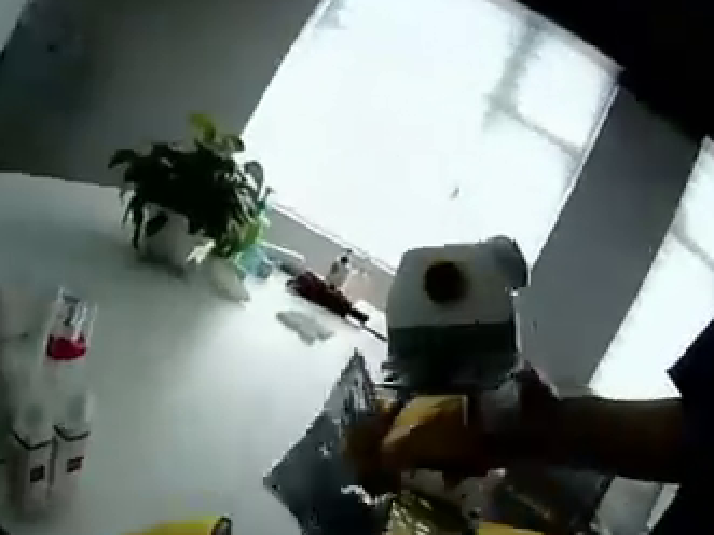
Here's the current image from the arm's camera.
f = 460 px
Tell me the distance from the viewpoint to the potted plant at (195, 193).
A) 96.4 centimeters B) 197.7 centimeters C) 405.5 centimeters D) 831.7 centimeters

A

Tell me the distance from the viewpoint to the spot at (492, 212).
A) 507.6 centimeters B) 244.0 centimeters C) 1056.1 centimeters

B

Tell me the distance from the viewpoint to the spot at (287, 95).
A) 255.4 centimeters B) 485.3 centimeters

A

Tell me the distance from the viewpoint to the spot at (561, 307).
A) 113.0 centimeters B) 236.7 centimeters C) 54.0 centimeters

B

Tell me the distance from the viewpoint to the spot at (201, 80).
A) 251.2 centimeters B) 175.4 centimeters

A

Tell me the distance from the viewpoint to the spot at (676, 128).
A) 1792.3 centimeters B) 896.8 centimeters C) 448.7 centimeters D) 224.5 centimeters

D

